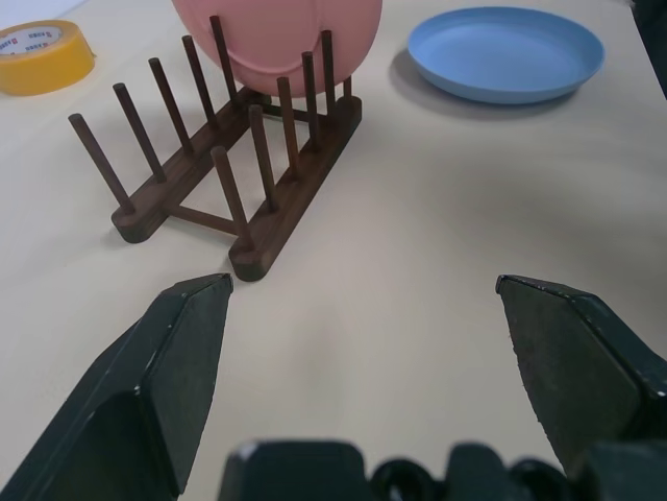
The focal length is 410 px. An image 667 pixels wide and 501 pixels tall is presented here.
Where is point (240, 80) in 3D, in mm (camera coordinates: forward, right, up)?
(325, -71, 137)

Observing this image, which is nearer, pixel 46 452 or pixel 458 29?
pixel 46 452

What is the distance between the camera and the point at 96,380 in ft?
0.198

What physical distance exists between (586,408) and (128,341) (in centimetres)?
7.8

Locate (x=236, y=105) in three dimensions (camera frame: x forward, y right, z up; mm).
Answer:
(345, -79, 124)

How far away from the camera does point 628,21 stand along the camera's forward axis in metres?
0.444

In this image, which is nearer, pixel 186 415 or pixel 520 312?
pixel 186 415

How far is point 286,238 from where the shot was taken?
27.5cm

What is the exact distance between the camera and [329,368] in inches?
8.61

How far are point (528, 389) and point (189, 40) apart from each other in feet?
0.977

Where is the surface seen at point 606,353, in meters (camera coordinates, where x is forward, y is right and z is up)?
(0.066, 0.045, -0.016)

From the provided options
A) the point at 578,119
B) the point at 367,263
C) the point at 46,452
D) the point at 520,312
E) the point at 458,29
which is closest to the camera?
the point at 46,452

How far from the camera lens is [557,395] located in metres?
0.078

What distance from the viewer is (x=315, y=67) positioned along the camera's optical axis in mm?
293

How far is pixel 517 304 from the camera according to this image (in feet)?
0.313

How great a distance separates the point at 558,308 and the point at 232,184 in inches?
7.14

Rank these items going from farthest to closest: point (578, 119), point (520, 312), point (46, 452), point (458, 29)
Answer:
point (458, 29)
point (578, 119)
point (520, 312)
point (46, 452)

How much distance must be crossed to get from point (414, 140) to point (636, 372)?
299 mm

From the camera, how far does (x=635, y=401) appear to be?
0.060m

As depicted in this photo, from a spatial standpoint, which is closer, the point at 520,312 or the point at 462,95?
the point at 520,312

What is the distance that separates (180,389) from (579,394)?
2.73 inches

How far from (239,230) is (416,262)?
111 millimetres

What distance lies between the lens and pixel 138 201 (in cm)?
28.6
